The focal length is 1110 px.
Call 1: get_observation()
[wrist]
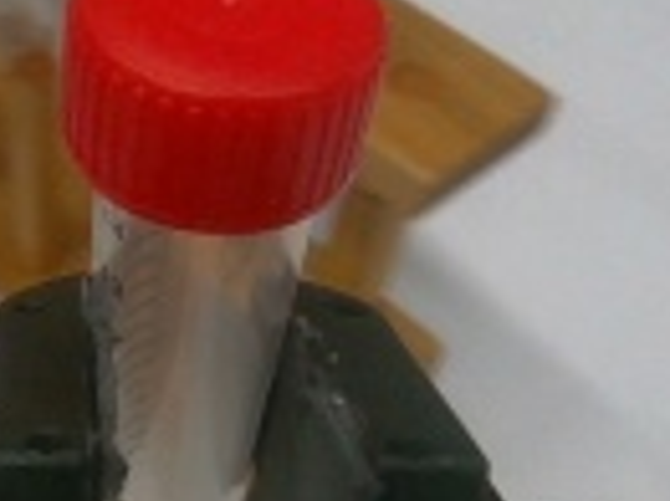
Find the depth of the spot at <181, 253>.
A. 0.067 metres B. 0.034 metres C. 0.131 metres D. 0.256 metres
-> A. 0.067 metres
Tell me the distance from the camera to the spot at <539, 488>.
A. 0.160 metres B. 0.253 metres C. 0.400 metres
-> B. 0.253 metres
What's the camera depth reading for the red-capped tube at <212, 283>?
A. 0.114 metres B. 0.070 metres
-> B. 0.070 metres
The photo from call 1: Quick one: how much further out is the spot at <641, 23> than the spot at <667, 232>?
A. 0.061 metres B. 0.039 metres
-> A. 0.061 metres
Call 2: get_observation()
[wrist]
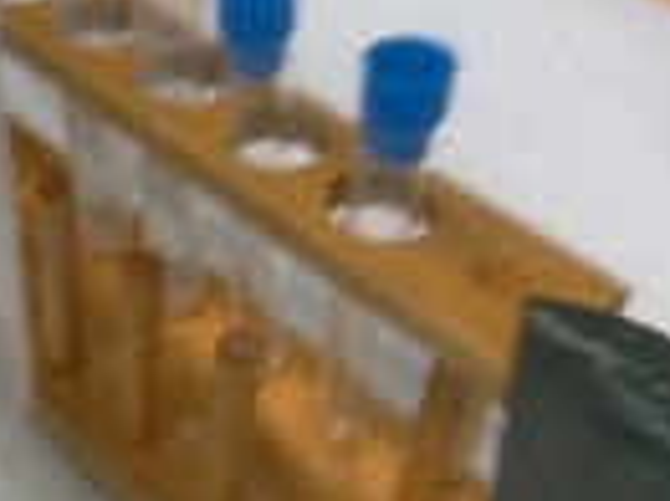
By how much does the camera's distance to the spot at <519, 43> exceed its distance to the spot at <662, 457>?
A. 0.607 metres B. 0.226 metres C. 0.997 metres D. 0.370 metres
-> D. 0.370 metres
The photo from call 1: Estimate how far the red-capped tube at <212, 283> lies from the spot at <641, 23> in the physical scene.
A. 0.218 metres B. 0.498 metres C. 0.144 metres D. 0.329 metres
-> D. 0.329 metres
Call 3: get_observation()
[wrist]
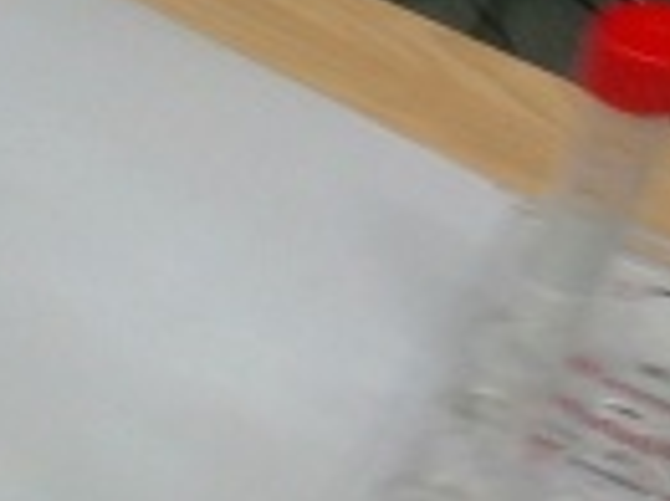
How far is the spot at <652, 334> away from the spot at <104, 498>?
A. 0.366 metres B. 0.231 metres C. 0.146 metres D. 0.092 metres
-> C. 0.146 metres
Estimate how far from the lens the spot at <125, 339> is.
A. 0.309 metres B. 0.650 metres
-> A. 0.309 metres
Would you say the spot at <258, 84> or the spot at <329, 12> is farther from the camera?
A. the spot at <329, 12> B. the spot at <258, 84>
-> A. the spot at <329, 12>
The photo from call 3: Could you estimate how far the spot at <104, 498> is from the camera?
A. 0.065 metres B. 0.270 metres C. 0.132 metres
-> B. 0.270 metres
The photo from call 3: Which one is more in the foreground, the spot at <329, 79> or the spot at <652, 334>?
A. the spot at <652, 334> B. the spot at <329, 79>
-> A. the spot at <652, 334>
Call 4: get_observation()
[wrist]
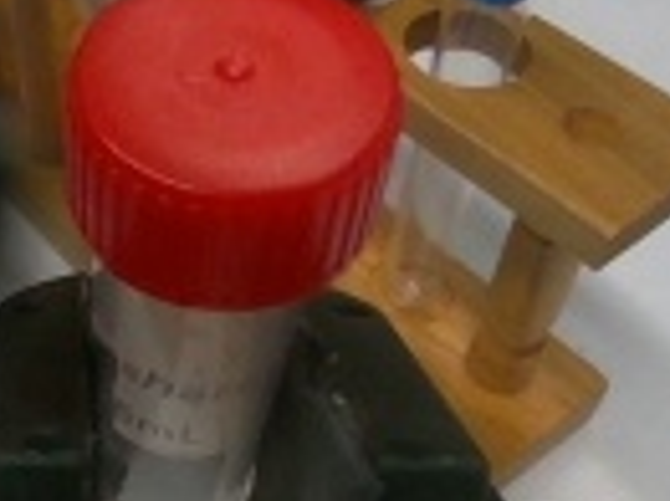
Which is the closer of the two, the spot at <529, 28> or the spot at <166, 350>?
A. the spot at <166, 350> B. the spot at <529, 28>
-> A. the spot at <166, 350>
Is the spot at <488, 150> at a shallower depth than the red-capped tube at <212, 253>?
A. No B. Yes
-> A. No
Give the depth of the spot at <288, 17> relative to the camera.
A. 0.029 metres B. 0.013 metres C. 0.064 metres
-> C. 0.064 metres
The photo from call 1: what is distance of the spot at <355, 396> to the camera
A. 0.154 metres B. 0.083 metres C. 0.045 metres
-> B. 0.083 metres
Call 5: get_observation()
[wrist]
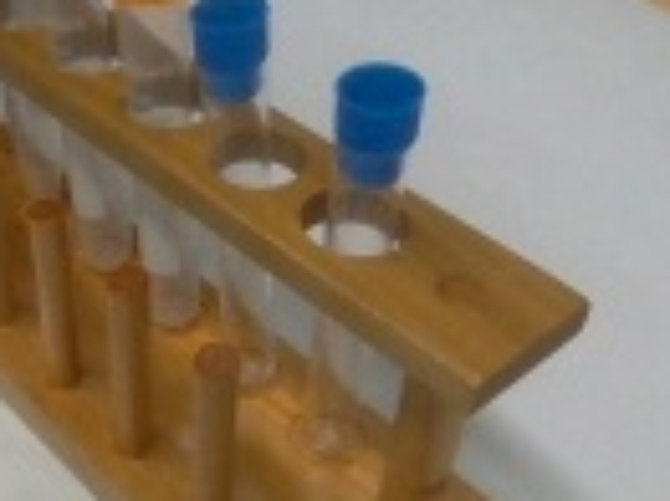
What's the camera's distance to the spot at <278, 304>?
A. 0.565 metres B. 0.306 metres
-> B. 0.306 metres
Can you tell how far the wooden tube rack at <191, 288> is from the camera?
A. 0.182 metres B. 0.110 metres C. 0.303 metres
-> C. 0.303 metres
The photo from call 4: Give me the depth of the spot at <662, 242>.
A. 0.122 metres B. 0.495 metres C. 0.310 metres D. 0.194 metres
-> C. 0.310 metres
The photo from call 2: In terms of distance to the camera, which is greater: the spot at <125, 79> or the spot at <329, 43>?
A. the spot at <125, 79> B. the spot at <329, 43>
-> B. the spot at <329, 43>
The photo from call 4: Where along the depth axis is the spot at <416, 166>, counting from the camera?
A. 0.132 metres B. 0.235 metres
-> B. 0.235 metres
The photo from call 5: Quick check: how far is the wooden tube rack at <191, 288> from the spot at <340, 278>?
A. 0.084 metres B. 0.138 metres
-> A. 0.084 metres
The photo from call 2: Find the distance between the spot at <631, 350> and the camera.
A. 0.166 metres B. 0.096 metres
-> B. 0.096 metres
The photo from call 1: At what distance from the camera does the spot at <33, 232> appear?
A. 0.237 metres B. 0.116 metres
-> A. 0.237 metres
